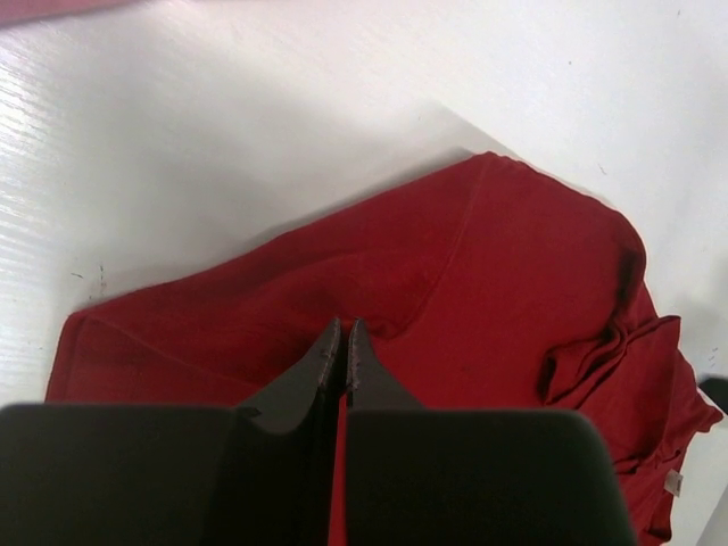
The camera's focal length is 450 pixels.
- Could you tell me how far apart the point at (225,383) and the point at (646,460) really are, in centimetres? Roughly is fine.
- 44 centimetres
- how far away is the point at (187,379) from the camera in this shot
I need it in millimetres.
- Estimated at 183 millimetres.
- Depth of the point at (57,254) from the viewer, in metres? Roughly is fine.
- Depth: 0.15 metres.
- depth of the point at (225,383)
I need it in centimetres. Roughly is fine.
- 19 centimetres.
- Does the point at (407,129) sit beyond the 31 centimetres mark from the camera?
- No
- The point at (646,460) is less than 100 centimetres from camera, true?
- Yes
